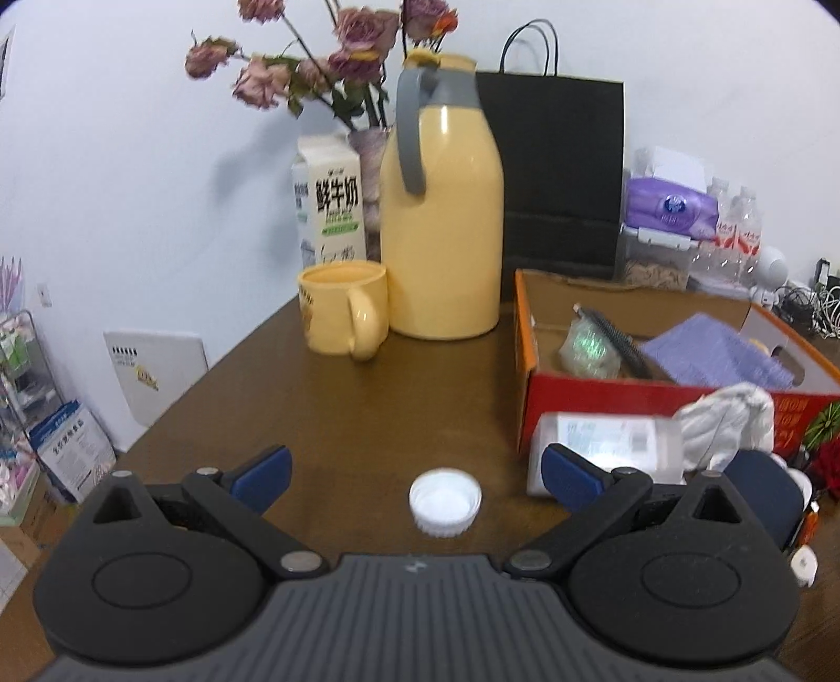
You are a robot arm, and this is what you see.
<question>Is the width of the white cap at 445,501 shorter than 3 cm? Answer yes or no.</question>
<answer>no</answer>
<question>Going by the photo, to move the yellow thermos at 441,236 to where the red cardboard box at 604,389 is, would you go right or left?</question>
<answer>right</answer>
<question>Does the red cardboard box at 604,389 appear to the left or to the right of the white cap at 445,501 in the frame?</question>
<answer>right</answer>
<question>Using the yellow thermos at 441,236 as the baseline, is the red cardboard box at 604,389 closer to the camera or farther from it?</question>
<answer>closer</answer>
<question>depth check: moving the white cap at 445,501 to the yellow thermos at 441,236, does it go closer to the camera or farther from it?</question>
<answer>farther</answer>
<question>With respect to the picture, does the yellow thermos at 441,236 head down or up to reach the white cap at 445,501?</question>
<answer>down</answer>
<question>To head to the red cardboard box at 604,389, should the white cap at 445,501 move down or up in the image?</question>
<answer>up</answer>
